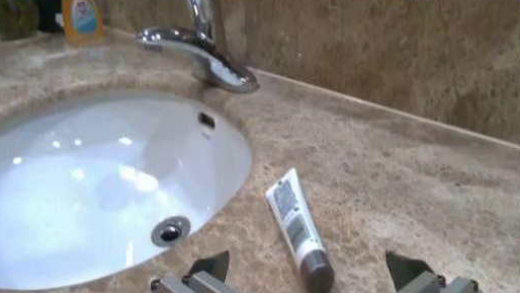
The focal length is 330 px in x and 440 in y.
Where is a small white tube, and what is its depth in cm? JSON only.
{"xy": [302, 241], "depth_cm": 23.3}
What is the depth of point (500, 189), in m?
0.306
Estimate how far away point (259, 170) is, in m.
0.354
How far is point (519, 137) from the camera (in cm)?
35.4
